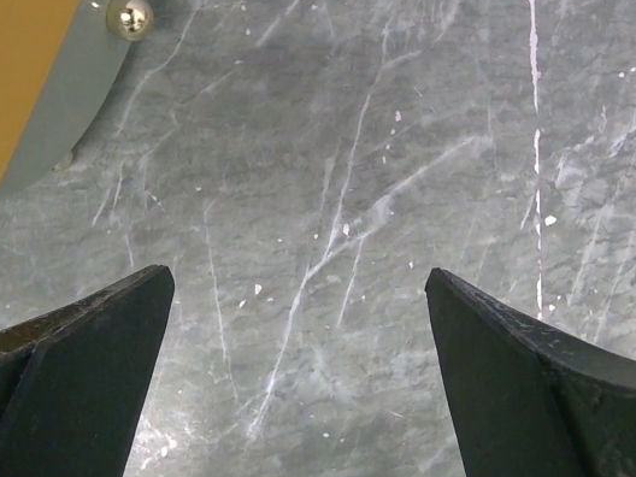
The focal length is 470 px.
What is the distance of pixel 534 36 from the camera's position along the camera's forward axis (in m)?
0.33

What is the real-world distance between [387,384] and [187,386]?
0.13 meters

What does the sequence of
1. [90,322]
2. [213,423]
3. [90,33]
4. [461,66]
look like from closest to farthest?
1. [90,322]
2. [90,33]
3. [213,423]
4. [461,66]

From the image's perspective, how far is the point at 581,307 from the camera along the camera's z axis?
329 millimetres

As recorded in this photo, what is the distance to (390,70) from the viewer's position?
309 millimetres

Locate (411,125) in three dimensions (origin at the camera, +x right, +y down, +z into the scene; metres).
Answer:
(0.062, -0.075, 0.311)

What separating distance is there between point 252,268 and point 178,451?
0.390 ft

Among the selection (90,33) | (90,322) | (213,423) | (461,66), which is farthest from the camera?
(461,66)

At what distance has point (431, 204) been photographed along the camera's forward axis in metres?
0.31

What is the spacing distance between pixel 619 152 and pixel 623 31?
89mm

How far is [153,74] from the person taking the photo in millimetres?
286

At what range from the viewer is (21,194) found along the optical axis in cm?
27.4

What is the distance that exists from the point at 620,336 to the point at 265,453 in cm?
25.8

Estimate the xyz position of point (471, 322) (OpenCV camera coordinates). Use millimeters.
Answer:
(37, 20, 116)

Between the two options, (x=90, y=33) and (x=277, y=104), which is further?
(x=277, y=104)

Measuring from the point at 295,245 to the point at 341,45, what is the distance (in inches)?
5.27

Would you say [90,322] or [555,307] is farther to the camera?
[555,307]

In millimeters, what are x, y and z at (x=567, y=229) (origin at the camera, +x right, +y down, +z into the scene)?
(174, -6, 328)

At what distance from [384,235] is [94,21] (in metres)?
0.20

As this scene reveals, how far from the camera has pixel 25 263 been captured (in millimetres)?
275

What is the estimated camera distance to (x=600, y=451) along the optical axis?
0.07 metres

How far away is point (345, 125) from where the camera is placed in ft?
1.00
